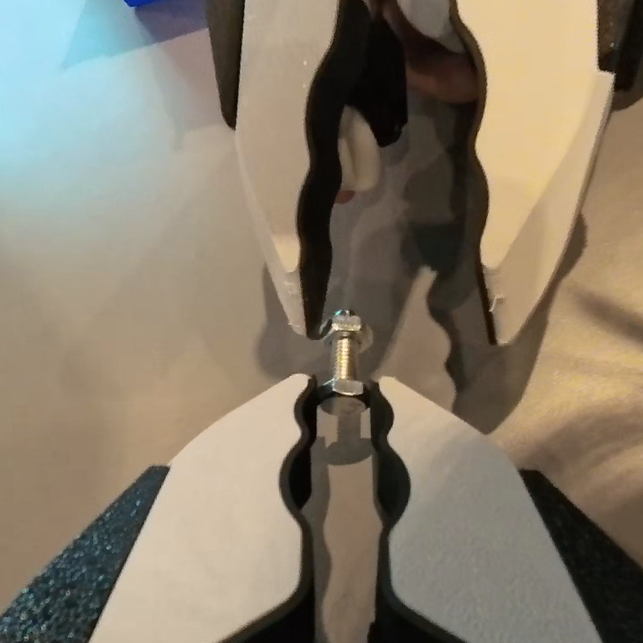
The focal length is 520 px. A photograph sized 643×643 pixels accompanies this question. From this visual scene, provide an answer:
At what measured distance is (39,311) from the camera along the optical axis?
9.65 inches

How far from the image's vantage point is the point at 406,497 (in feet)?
0.28

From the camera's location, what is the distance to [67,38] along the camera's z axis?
1.234ft

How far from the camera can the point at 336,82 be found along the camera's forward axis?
0.14m

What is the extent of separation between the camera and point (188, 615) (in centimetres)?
6.3

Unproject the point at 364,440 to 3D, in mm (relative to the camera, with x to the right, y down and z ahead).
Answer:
(14, 38, 156)

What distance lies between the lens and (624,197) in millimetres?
170

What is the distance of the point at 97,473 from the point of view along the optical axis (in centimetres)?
18.5

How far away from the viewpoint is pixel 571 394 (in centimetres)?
14.1

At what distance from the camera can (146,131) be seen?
11.39 inches
